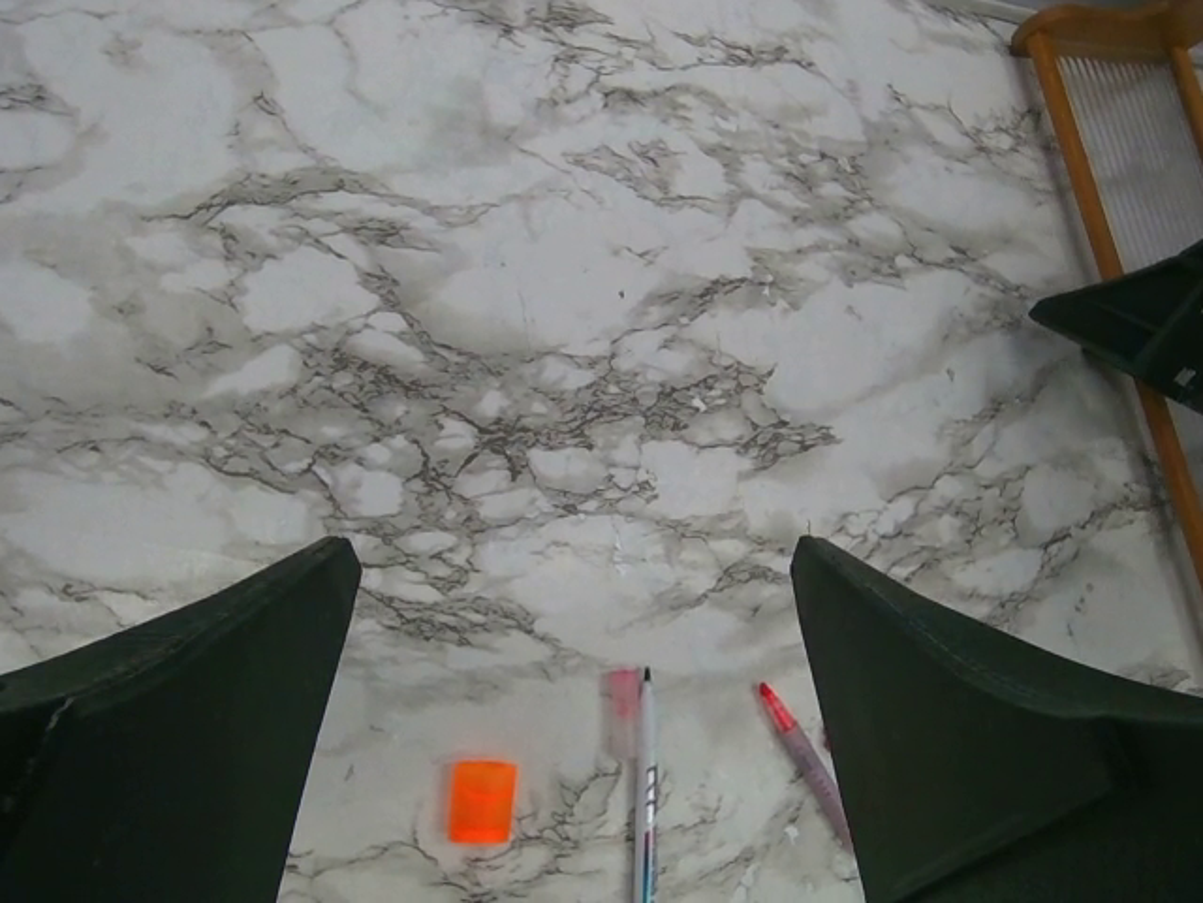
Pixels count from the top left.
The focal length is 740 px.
Operator: Estimate the orange cap's real width, not how big it looks in the image.
Robot: approximately 25 millimeters
Operator: What's the depth to the pink pen?
Robot: approximately 375 millimeters
Operator: Estimate the distance between the camera and the orange cap.
Robot: approximately 312 millimeters
